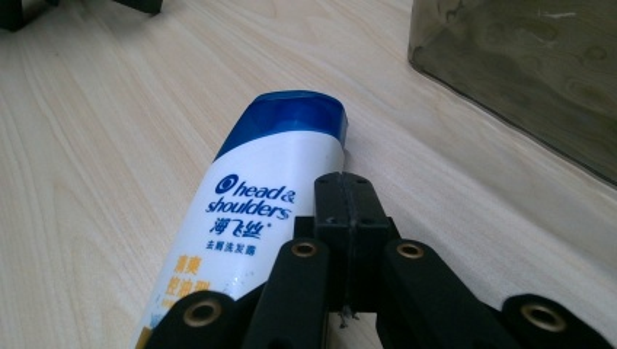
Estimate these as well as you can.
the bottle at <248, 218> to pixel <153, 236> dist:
2.8 inches
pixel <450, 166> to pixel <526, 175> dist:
1.2 inches
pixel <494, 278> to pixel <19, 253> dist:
8.5 inches
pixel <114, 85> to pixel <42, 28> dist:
4.6 inches
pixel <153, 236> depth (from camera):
5.9 inches
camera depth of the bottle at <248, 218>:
4.1 inches
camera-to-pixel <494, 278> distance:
4.6 inches
